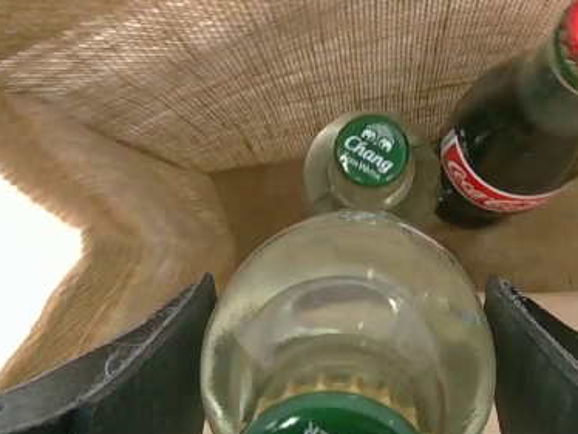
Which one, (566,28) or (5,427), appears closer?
(5,427)

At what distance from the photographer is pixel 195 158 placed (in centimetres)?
34.0

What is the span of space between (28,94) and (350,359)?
0.13 metres

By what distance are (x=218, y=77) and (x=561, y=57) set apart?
0.14 metres

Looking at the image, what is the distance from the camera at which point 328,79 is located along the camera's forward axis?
0.29m

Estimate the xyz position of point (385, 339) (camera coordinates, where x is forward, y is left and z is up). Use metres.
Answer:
(0.100, -0.016, -0.020)

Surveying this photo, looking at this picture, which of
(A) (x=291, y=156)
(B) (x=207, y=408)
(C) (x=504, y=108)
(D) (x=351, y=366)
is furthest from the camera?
(A) (x=291, y=156)

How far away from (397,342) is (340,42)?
0.18 m

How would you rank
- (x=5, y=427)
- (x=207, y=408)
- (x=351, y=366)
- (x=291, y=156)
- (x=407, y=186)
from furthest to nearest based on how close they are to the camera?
(x=291, y=156) > (x=407, y=186) > (x=207, y=408) > (x=351, y=366) > (x=5, y=427)

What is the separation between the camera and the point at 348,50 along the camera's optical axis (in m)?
0.26

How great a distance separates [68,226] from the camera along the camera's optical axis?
13.9 centimetres

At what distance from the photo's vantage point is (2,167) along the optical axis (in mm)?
142

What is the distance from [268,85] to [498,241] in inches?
7.01

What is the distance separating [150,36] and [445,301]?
0.408ft

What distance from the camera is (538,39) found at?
9.92 inches

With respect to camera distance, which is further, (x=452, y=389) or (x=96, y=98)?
(x=96, y=98)

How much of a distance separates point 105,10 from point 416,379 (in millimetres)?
129

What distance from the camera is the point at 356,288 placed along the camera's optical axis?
10.8 cm

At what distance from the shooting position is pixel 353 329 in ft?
0.33

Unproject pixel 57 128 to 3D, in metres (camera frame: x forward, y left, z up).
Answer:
(0.182, 0.066, 0.025)

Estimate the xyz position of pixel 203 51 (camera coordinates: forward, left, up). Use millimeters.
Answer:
(207, 28, 56)

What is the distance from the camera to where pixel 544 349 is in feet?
0.32

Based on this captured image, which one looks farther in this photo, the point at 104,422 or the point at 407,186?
the point at 407,186
